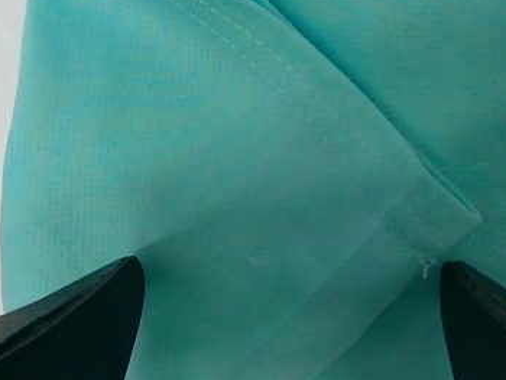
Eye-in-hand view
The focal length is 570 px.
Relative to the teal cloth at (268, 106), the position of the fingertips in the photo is lower.
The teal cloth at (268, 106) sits 4.5 centimetres from the gripper's fingertips.
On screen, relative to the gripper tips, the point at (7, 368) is lower.
